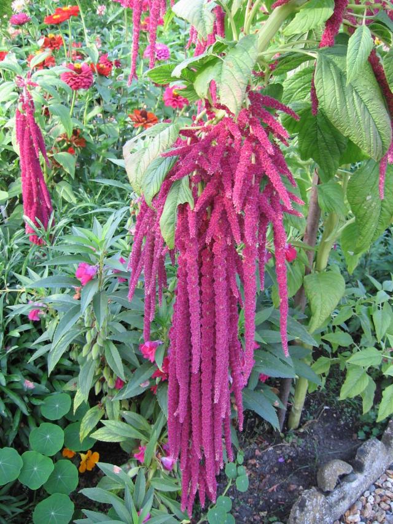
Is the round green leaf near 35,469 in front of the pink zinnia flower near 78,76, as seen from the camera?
yes

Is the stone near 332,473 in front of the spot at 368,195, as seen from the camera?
no

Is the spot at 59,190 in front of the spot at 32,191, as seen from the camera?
no

